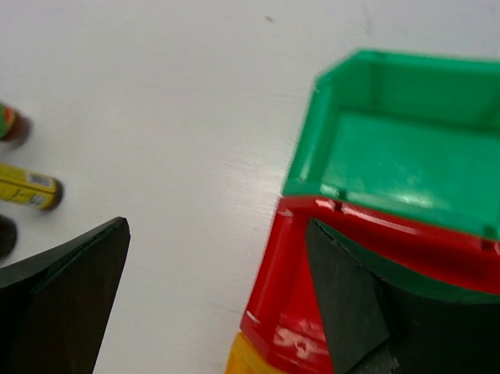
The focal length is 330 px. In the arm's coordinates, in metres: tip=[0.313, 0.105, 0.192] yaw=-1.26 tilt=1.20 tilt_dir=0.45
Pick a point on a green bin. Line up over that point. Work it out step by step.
Green bin: pixel (398, 150)
Spot straight below the gripper: (278, 253)
Gap right in the image ≈ 0.106 m
Gap up in the image ≈ 0.095 m
Image right, in the arm's axes = (cos(yaw), sin(yaw)) = (cos(-1.26), sin(-1.26)) = (0.306, -0.952)
Image up, in the arm's axes = (-sin(yaw), cos(yaw)) = (0.952, 0.306)
Move = gap right · image right + gap up · image up = 0.106 · (0.306, -0.952) + 0.095 · (0.952, 0.306) = (0.123, -0.072) m
Target = tip + move = (0.313, 0.105) + (0.123, -0.072) = (0.436, 0.033) m
Distance to move = √(0.123² + (-0.072)²) = 0.143 m
Lined up before the move (within 0.02 m)? 0.143 ≥ 0.02, so no
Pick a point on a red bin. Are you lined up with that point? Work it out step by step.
Red bin: pixel (298, 318)
Spot straight below the gripper: (278, 253)
Gap right in the image ≈ 0.007 m
Gap up in the image ≈ -0.054 m
Image right, in the arm's axes = (cos(yaw), sin(yaw)) = (cos(-1.26), sin(-1.26)) = (0.306, -0.952)
Image up, in the arm's axes = (-sin(yaw), cos(yaw)) = (0.952, 0.306)
Move = gap right · image right + gap up · image up = 0.007 · (0.306, -0.952) + (-0.054) · (0.952, 0.306) = (-0.049, -0.023) m
Target = tip + move = (0.313, 0.105) + (-0.049, -0.023) = (0.264, 0.082) m
Distance to move = √((-0.049)² + (-0.023)²) = 0.054 m
Lined up (within 0.02 m)? 0.054 ≥ 0.02, so no
